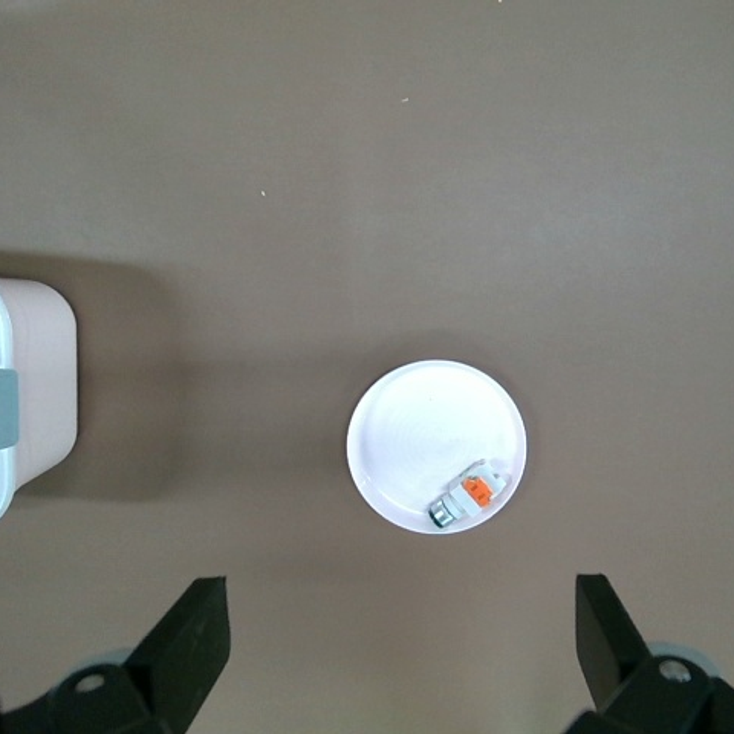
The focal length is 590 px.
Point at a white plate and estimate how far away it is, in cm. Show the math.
Pixel: (435, 416)
Endpoints: (347, 447), (525, 447)
Size in pixels = 525 - 347 = 178 px
Actual size ≈ 18.3 cm
Distance = focal length · actual size / size in pixels = 590 · 18.3 / 178 = 60.7 cm
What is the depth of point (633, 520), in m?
0.634
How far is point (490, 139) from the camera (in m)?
0.581
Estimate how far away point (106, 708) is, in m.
0.096
